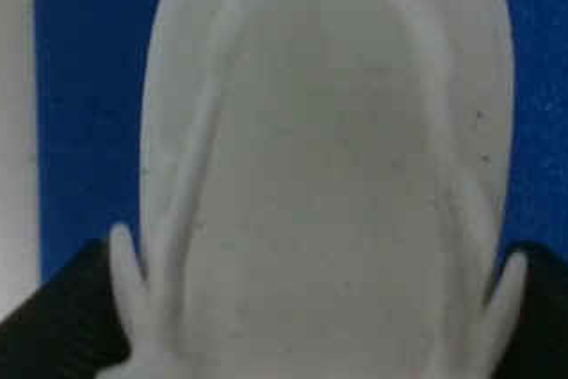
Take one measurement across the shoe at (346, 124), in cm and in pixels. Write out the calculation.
Actual size ≈ 6.2 cm
Opposite edges: (143, 124), (510, 124)
Apparent size = 510 - 143 = 367 px
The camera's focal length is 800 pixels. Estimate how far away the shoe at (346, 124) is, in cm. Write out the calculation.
Distance from the camera = focal length × actual size / apparent size = 800 × 6.2 / 367 = 13.5 cm
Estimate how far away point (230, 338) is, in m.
0.134
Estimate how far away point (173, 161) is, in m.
0.138
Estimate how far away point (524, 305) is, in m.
0.105
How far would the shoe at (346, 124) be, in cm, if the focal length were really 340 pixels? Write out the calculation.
Distance from the camera = focal length × actual size / apparent size = 340 × 6.2 / 367 = 5.7 cm
